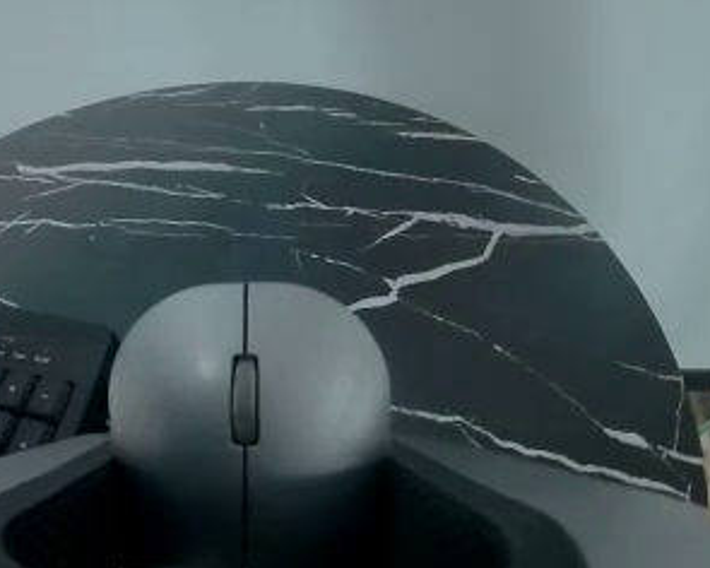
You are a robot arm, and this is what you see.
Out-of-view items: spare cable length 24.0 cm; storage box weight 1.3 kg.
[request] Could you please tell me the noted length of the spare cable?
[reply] The spare cable is noted as 24.0 cm long.
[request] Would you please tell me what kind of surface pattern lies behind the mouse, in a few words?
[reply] Dark marble pattern with white veins
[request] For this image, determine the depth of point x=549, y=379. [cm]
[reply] 19.6 centimeters
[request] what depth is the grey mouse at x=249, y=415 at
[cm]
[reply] 7.8 centimeters
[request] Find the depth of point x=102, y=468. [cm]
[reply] 7.1 centimeters
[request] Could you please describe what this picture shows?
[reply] A grey computer mouse is seen close up in front of a dark, rounded mat with white marble-like veins, with the corner of a black keyboard at the left and parts of what looks like a gripper along the bottom.
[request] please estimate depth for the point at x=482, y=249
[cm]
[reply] 25.8 centimeters
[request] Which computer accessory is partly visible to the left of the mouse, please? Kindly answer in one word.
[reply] Keyboard
